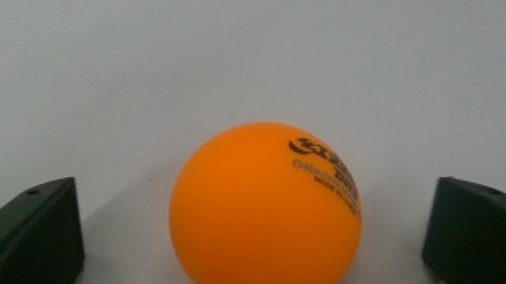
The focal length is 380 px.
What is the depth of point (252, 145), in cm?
6.9
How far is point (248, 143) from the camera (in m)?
0.070
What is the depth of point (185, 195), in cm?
7.3
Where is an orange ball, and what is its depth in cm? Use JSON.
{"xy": [265, 202], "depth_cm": 6.6}
